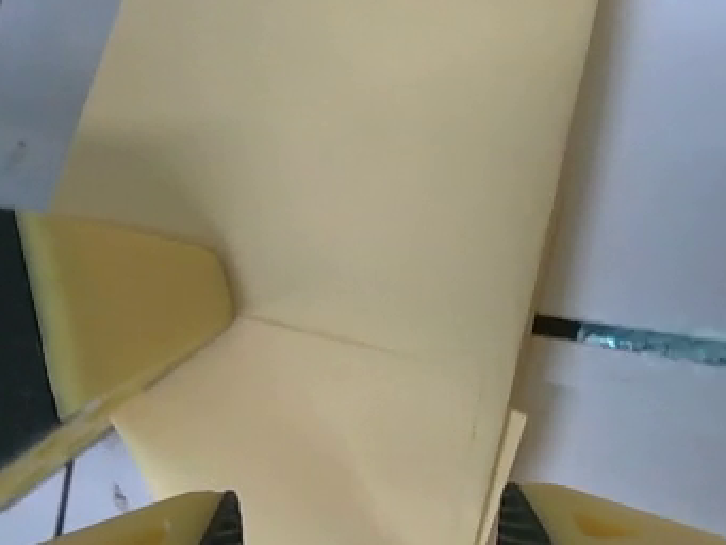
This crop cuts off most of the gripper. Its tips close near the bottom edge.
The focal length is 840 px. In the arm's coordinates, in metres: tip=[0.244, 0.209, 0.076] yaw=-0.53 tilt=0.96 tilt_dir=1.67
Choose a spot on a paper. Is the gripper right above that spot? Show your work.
Paper: at (333, 96)
Spot straight below the gripper: (623, 498)
Gap right in the picture ~ -0.049 m
Gap up in the picture ~ 0.081 m
Picture right, in the arm's axes = (cos(yaw), sin(yaw)) = (cos(-0.53), sin(-0.53)) = (0.863, -0.506)
Picture up, in the arm's axes = (-sin(yaw), cos(yaw)) = (0.506, 0.863)
Move = gap right * picture right + gap up * picture up = -0.049 * (0.863, -0.506) + 0.081 * (0.506, 0.863) = (-0.001, 0.095) m
Goal = tip + move = (0.244, 0.209) + (-0.001, 0.095) = (0.243, 0.304) m
Distance to move = sqrt((-0.001)**2 + 0.095**2) = 0.095 m
Lined up (within 0.02 m)? 0.095 >= 0.02, so no
